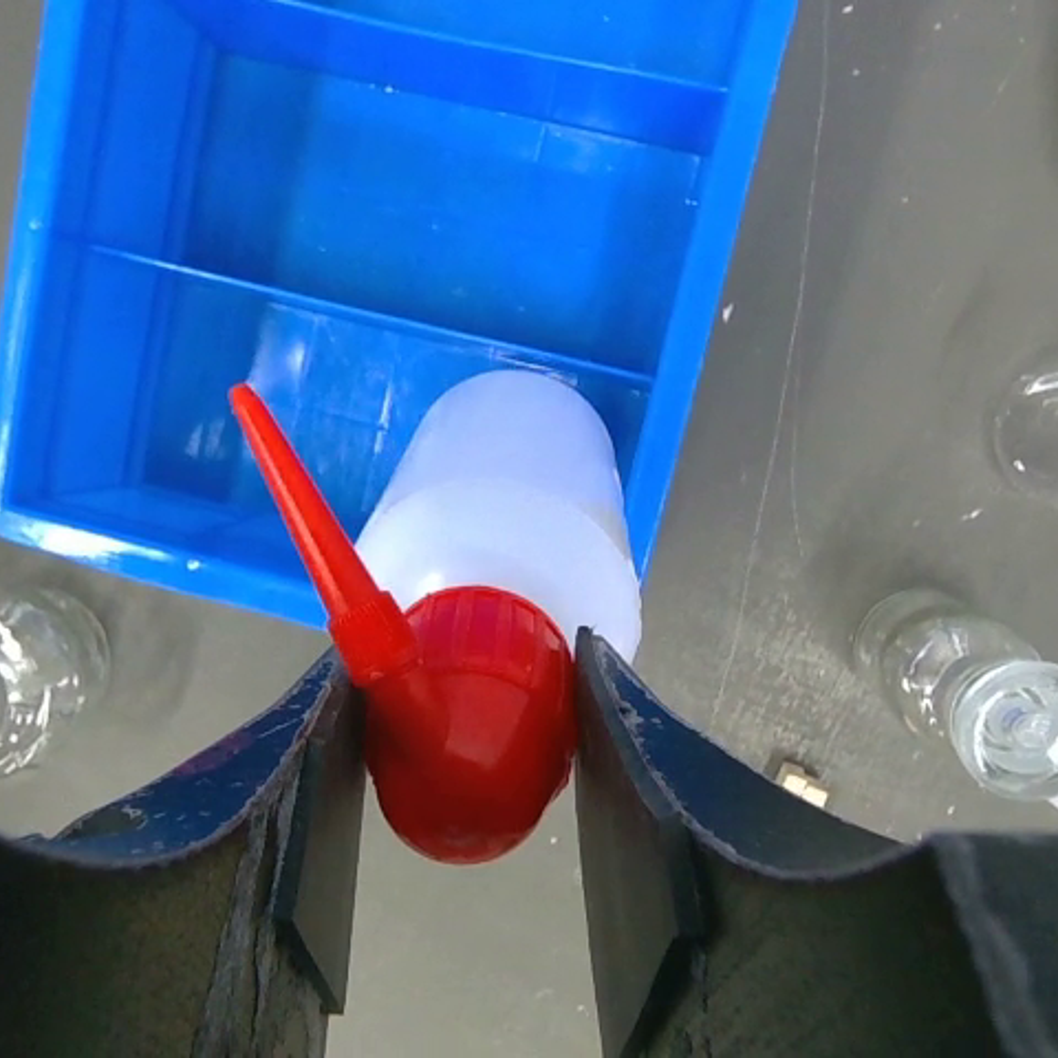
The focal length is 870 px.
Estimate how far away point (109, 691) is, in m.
0.355
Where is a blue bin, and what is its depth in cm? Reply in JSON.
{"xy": [353, 208], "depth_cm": 31.2}
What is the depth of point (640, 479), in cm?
23.6
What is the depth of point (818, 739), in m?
0.325
